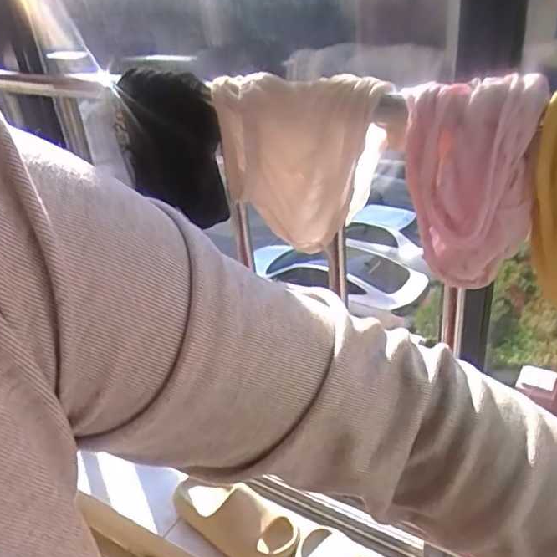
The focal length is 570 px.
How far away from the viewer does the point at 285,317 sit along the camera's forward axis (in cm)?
26.5

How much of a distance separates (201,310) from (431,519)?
0.176 metres

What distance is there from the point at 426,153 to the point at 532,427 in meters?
0.288

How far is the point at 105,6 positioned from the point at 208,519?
34.42 inches

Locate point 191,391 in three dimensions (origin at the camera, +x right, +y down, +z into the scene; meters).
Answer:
(-0.037, 0.048, 0.238)

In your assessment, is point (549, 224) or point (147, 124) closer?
point (549, 224)

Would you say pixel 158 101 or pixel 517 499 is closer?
pixel 517 499

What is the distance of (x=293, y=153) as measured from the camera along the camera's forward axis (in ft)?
1.916

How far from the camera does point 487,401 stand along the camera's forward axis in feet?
0.940

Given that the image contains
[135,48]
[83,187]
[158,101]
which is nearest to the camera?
[83,187]

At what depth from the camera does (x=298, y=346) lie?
0.263 meters

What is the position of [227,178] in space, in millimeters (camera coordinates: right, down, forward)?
(-60, -117, 666)

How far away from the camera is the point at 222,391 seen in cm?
24.1

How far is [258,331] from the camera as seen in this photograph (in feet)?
0.825

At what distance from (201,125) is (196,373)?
1.549ft

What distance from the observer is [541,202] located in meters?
0.491

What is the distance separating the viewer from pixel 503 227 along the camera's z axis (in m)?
0.483

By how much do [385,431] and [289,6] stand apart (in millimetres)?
514

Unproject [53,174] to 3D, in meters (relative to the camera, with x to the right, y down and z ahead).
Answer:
(-0.083, -0.038, 0.210)

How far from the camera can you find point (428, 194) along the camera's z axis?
0.489 meters

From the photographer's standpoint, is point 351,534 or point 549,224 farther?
point 351,534

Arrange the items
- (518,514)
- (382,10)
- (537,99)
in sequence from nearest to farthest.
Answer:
(518,514)
(537,99)
(382,10)

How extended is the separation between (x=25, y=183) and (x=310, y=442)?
167 millimetres
